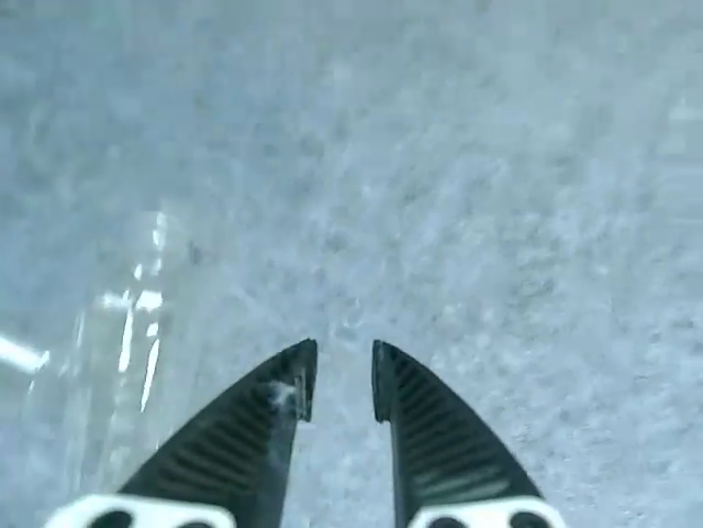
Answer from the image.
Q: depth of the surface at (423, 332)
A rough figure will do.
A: roughly 192 millimetres
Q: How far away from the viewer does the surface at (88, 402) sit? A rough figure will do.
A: roughly 210 millimetres
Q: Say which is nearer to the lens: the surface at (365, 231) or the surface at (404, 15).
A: the surface at (404, 15)
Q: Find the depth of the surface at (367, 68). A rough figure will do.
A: roughly 157 millimetres
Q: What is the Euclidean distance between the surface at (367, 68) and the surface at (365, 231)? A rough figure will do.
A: roughly 54 millimetres
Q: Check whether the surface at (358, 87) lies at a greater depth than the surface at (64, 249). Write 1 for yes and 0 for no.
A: 0
